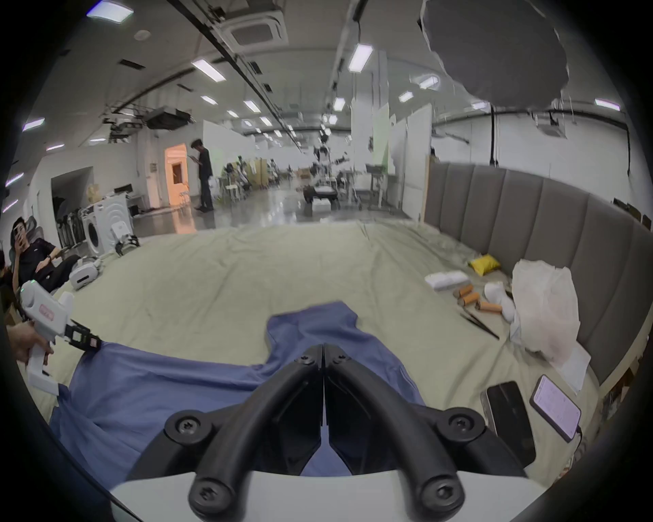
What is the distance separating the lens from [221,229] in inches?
34.93

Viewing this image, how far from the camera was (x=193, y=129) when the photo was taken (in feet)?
15.184

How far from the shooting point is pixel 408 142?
8.641ft

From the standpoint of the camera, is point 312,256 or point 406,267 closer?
point 406,267

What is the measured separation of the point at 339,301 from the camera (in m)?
0.395

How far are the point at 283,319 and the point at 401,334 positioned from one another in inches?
8.54

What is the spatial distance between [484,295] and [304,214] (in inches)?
122.55

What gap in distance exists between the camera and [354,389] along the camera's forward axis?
0.066m

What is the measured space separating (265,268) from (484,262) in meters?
0.685

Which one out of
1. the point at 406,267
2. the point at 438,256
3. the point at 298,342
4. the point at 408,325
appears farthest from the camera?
the point at 438,256

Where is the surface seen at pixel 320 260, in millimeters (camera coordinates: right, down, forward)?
(-20, -2, 575)

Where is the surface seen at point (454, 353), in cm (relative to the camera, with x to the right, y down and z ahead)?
(22.0, 15.9, 26.2)

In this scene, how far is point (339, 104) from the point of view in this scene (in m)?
5.269

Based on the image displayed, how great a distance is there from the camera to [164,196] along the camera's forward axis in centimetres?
516.4

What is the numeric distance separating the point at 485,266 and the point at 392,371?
489mm

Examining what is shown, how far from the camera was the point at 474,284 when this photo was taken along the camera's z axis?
0.434 metres

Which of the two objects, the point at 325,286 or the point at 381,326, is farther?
the point at 325,286

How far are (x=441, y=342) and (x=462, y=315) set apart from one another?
10.9 cm

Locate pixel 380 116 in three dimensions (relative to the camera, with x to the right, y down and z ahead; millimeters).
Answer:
(1109, -3007, 3187)

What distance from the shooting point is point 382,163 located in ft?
10.847

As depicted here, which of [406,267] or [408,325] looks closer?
[408,325]

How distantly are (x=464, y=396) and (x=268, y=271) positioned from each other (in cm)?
52.2

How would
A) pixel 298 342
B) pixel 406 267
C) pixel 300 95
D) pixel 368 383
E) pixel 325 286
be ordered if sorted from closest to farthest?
1. pixel 368 383
2. pixel 298 342
3. pixel 325 286
4. pixel 406 267
5. pixel 300 95
